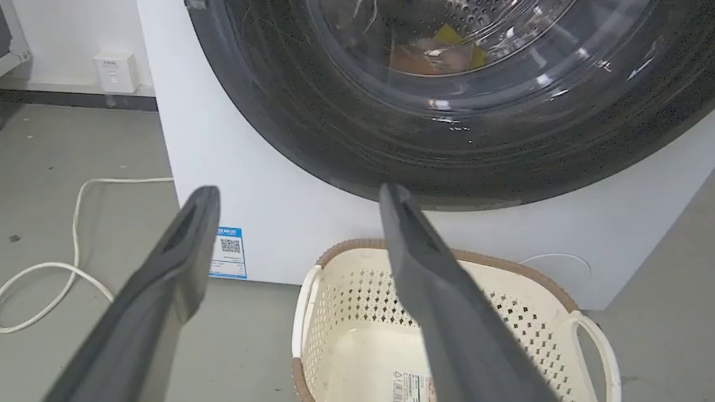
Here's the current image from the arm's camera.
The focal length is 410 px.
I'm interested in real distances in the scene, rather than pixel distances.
- dist the spot at pixel (675,2) to the spot at pixel (147,2): 455 millimetres
- white washing machine pixel: (274,206)
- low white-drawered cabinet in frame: N
- the blue sticker @ (230,252) / the spot at pixel (254,46) distance: 323 millimetres
- the spot at pixel (128,261) observed depth: 655 millimetres
